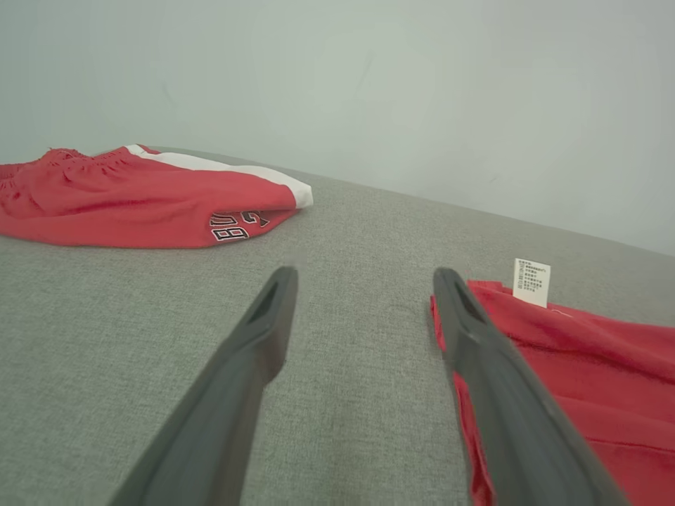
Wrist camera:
Input: Estimate depth: the point at (164,358). Measure in mm. Roughly is fine. Number only.
Output: 191
Input: Which is nearer to the camera, would you say: the point at (197,405) or the point at (406,203)?
Output: point at (197,405)
Input: From the camera's viewpoint, is the point at (571,26) closer in than the point at (661,199)? Yes or no?
Output: yes
